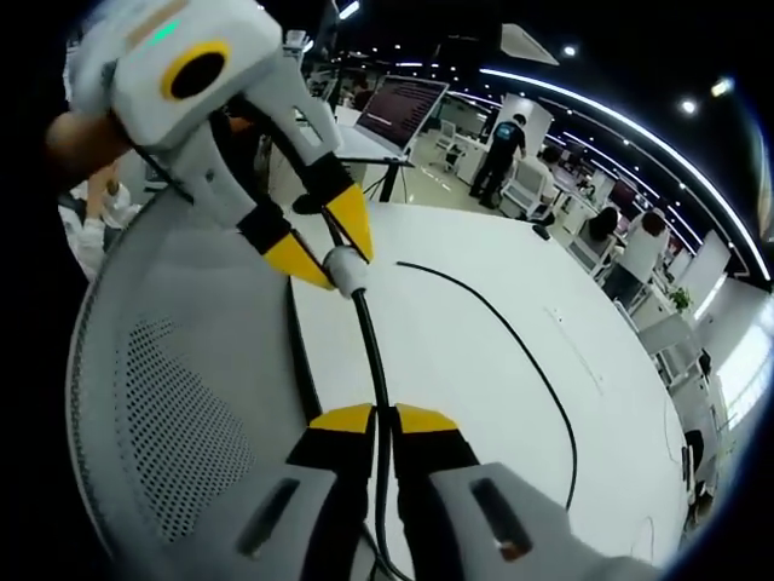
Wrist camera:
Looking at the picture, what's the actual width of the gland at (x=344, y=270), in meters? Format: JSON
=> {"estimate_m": 0.019}
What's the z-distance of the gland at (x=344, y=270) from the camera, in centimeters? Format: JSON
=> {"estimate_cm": 13.6}
